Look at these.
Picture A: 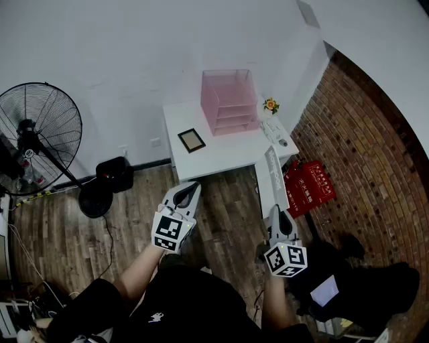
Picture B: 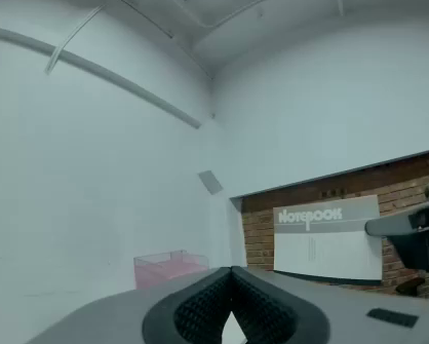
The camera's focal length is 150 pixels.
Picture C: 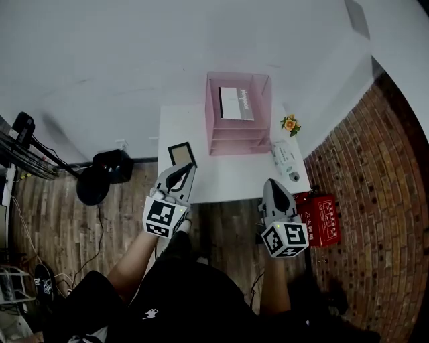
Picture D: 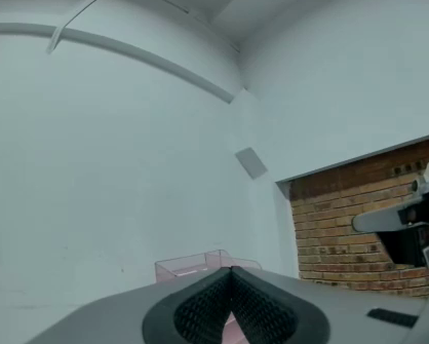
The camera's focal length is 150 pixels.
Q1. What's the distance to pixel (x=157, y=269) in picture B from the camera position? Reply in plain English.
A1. I'd say 50 cm.

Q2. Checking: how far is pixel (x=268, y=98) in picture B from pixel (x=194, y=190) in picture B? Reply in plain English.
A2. That's roughly 99 cm.

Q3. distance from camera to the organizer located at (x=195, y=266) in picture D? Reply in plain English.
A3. 57 cm, roughly.

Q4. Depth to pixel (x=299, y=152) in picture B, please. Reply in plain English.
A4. 98 cm or so.

